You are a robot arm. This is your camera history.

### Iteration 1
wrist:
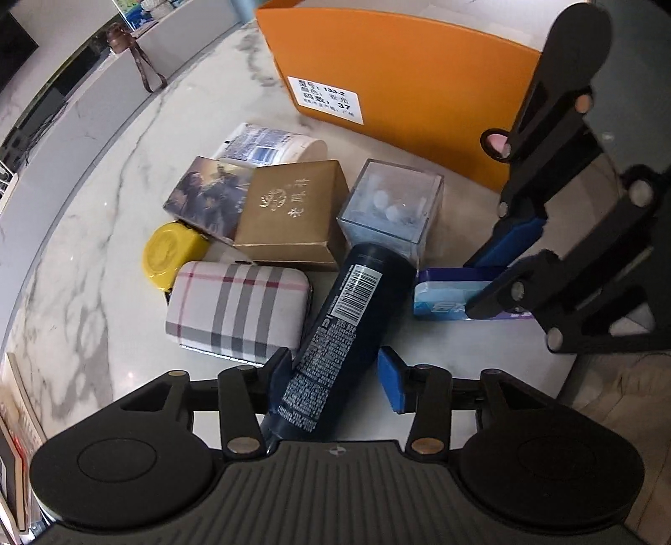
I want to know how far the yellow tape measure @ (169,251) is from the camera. Roughly 21.8 cm from the viewpoint.
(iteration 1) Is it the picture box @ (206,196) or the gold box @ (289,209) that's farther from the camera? The picture box is the more distant one.
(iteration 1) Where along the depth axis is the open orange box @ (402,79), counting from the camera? It's roughly 15.8 cm from the lens.

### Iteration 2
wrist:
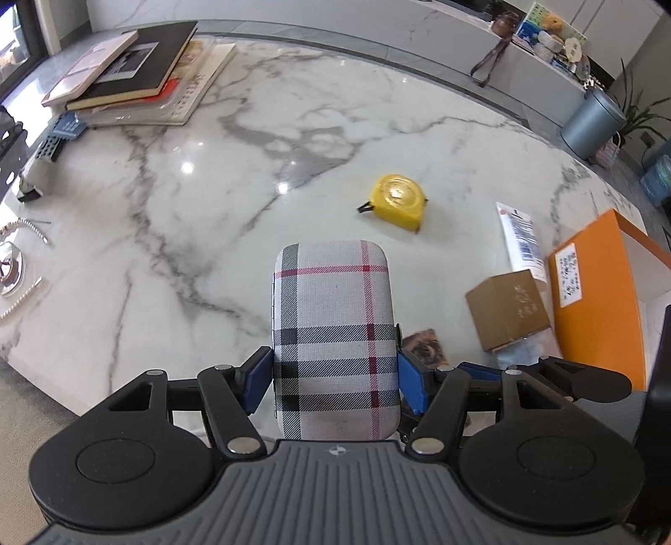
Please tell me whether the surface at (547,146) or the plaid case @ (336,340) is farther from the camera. Probably the surface at (547,146).
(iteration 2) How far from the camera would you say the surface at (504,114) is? Around 121.7 cm.

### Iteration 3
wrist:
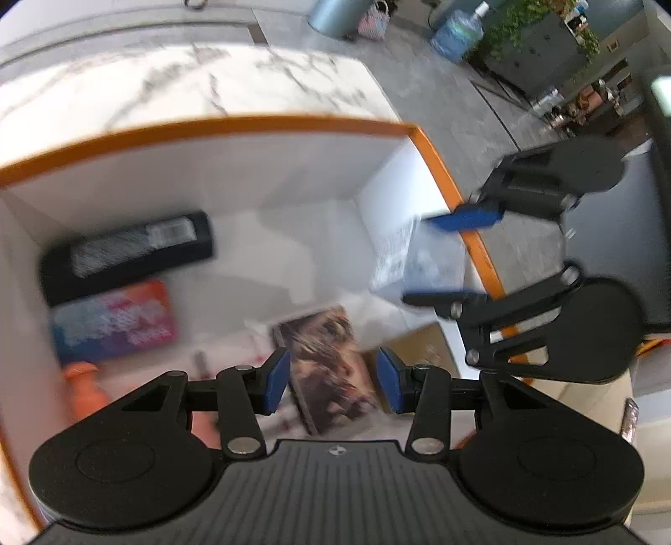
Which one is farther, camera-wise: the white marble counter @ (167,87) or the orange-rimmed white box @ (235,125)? The white marble counter is further.

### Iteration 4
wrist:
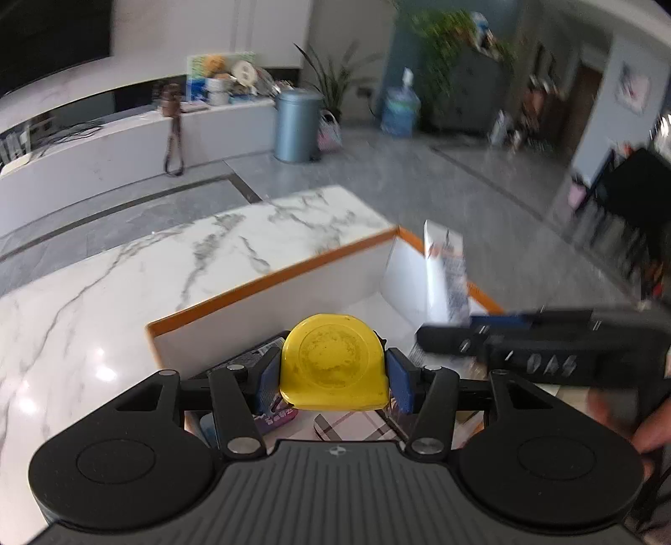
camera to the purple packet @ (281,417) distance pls Around 27.9 cm.
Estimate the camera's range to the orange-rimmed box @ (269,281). Approximately 27.7 cm.
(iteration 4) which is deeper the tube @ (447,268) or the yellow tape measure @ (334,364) The tube sits farther back.
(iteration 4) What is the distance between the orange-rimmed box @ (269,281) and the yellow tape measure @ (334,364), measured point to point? About 16.1 cm, straight-line.
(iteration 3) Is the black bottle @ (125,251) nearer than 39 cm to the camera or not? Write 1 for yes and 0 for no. 1
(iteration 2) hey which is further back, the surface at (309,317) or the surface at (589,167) The surface at (589,167) is further.
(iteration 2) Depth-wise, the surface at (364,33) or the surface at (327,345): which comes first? The surface at (327,345) is the nearer one.
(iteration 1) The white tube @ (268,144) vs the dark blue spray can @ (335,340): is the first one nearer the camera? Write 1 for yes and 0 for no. 0
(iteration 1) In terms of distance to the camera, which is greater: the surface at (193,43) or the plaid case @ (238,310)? The surface at (193,43) is farther.
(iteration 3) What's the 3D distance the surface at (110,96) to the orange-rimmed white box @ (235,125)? approx 20.8 cm
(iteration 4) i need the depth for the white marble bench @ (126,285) It's about 37.7 cm away.
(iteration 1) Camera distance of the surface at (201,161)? About 23.9 cm from the camera.
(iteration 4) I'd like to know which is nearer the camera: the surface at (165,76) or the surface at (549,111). The surface at (165,76) sits closer.
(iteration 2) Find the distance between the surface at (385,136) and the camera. I'd estimate 35.3 cm.
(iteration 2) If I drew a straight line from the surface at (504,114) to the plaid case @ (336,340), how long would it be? My estimate is 159.4 cm.
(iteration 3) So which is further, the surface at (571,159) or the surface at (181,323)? The surface at (181,323) is more distant.
